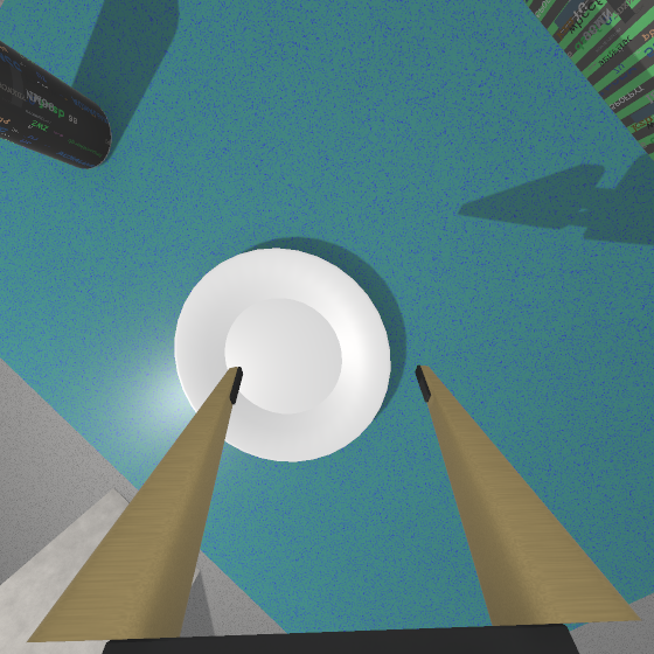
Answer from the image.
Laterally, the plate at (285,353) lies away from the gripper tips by 44 millimetres left.
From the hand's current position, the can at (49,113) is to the left.
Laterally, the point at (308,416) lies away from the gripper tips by 20 millimetres left.
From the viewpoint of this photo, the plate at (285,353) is 292 millimetres away.
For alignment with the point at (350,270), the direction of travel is right.
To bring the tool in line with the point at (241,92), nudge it left.
